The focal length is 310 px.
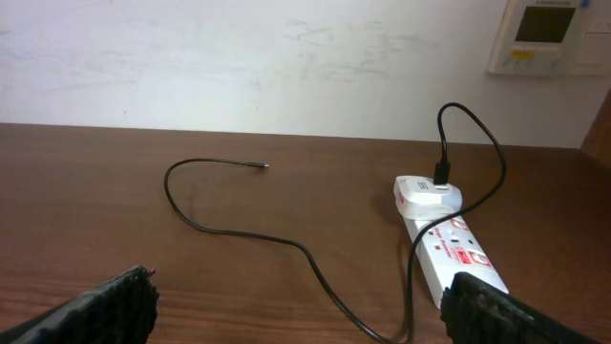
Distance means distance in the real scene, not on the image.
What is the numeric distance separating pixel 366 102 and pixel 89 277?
502 millimetres

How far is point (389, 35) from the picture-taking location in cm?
53.5

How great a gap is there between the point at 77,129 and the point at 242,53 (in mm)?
371

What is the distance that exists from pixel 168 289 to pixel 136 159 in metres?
0.302

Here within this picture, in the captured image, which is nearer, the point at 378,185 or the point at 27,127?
the point at 378,185

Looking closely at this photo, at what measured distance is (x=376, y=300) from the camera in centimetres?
29.4

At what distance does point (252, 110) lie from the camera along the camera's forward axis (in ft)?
1.995

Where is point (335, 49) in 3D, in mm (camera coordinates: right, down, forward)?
(58, -216, 548)

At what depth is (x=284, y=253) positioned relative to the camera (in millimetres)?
344

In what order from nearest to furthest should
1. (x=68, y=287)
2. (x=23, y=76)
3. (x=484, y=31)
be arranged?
(x=68, y=287) < (x=484, y=31) < (x=23, y=76)

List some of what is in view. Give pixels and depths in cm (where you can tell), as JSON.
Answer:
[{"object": "wall controller", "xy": [553, 34], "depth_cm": 52.2}, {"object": "strip", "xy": [456, 257], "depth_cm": 31.1}, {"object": "adapter", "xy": [427, 195], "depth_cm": 35.5}, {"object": "cable", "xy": [285, 242]}]

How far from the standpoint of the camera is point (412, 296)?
301mm

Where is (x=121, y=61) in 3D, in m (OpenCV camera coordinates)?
(-0.333, -0.201, 0.566)

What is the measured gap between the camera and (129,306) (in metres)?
0.081

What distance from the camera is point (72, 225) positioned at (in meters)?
0.370

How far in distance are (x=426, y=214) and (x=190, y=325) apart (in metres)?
0.270

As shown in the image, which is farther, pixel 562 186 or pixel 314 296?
pixel 562 186

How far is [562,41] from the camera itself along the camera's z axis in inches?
20.79
